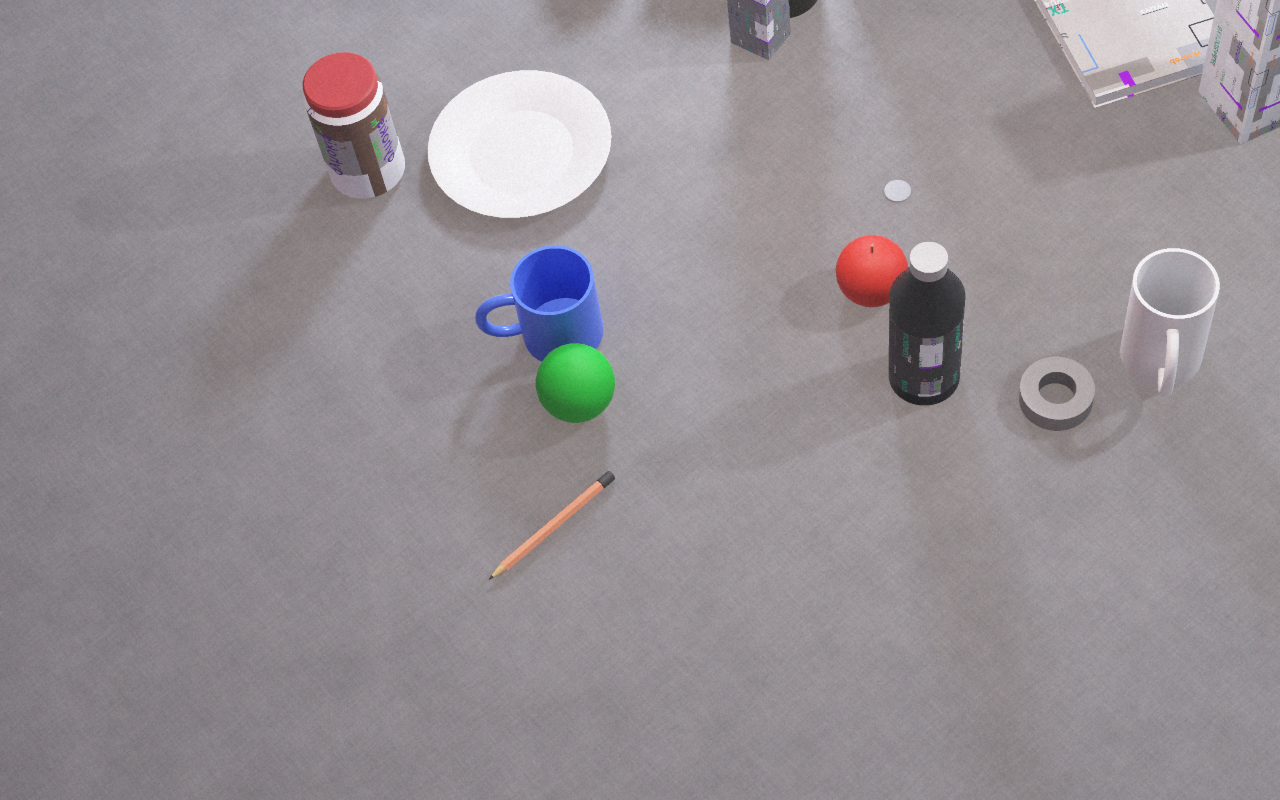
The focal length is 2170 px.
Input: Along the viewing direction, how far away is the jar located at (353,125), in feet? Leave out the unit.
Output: 6.3
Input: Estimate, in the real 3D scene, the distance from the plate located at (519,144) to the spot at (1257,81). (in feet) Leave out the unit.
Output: 2.2
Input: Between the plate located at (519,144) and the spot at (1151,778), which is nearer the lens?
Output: spot at (1151,778)
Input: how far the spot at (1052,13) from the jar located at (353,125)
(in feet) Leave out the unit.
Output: 2.2
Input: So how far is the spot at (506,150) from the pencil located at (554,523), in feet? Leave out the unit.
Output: 1.3
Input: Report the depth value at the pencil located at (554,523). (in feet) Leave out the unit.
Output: 6.0
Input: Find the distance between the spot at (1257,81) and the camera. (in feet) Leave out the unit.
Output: 6.2
